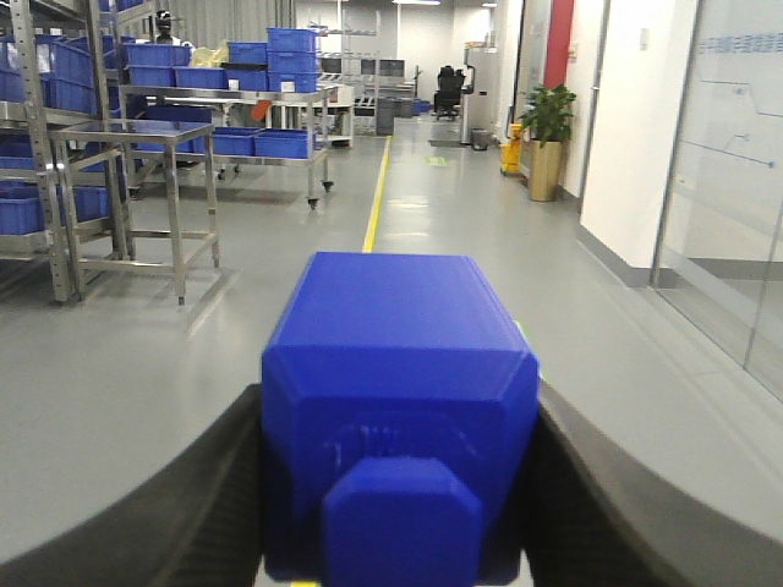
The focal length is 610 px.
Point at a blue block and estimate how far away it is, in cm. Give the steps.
Pixel: (395, 357)
Edges: (263, 416), (535, 416)
Size in the image = 535 - 263 = 272 px
Physical size ~ 4.5 cm
Depth = focal length * physical size / size in the image = 610 * 4.5 / 272 = 10.1 cm
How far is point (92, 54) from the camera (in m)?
2.998
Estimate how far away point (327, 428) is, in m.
0.094
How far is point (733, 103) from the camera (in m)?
2.568
